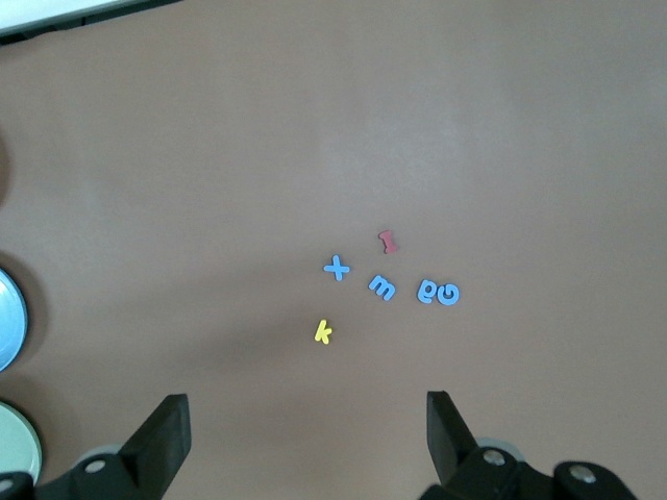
Compute the depth of point x=624, y=231 in camera coordinates.
a) 126 centimeters b) 27 centimeters c) 58 centimeters
Answer:
c)
Please tell me the depth of point x=473, y=158 as seen from the camera.
a) 34 centimeters b) 57 centimeters c) 20 centimeters
Answer:
b)
how far between point x=405, y=350 and point x=513, y=303
a) 17 centimeters b) 11 centimeters
Answer:
a)
Is point x=44, y=135 in excess of 30 centimeters from the lens?
a) Yes b) No
Answer:
a)
Say the depth of point x=141, y=171.
a) 58 centimeters b) 37 centimeters c) 24 centimeters
Answer:
a)
